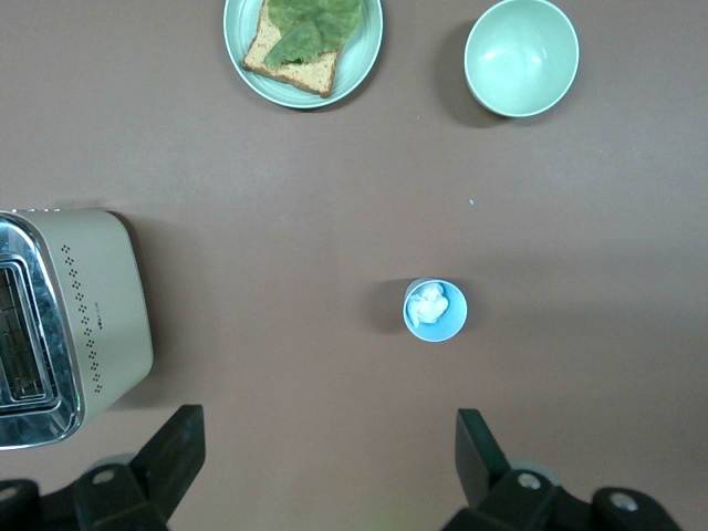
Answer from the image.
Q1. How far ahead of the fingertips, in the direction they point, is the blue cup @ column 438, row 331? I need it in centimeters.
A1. 38.3

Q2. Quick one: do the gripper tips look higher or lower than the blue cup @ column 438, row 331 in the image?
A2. lower

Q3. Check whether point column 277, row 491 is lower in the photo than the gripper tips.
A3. yes

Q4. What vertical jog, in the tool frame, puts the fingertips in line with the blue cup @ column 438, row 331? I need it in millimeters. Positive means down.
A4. 50

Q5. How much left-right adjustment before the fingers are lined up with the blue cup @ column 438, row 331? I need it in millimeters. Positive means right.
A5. 114

